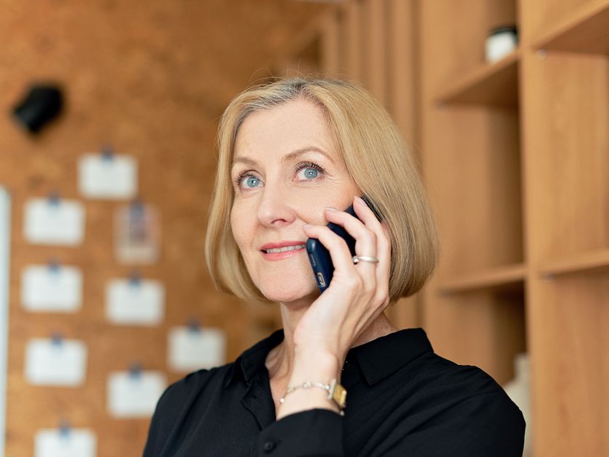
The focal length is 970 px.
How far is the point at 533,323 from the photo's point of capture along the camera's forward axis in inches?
80.1

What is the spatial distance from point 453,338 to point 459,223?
303 mm

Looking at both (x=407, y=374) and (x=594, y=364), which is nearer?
(x=407, y=374)

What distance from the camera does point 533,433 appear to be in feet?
6.65

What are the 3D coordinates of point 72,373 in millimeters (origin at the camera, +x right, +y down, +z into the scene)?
(-905, 567, 3834)

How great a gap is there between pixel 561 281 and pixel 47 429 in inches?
94.6

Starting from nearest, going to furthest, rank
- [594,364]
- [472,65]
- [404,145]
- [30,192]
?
[404,145], [594,364], [472,65], [30,192]

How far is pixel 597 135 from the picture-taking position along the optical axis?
6.84 feet

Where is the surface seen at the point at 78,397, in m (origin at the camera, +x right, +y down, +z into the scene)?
(-0.88, 0.66, 3.83)

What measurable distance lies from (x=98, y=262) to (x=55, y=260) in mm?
164

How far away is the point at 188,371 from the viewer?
3.92 meters

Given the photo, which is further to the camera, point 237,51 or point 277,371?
point 237,51

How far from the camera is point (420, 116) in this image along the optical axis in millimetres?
2800

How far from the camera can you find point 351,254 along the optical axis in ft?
4.49

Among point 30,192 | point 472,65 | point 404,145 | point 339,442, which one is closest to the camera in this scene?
point 339,442

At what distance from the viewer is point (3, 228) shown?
3820 mm

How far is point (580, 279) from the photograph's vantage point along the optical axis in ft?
6.73

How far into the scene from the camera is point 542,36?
6.66ft

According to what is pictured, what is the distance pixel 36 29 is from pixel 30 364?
52.5 inches

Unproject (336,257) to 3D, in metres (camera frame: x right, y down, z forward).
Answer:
(0.04, 0.04, 1.31)

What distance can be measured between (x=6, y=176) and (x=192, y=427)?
8.47ft

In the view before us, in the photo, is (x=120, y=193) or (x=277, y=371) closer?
(x=277, y=371)

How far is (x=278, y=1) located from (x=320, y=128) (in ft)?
9.70
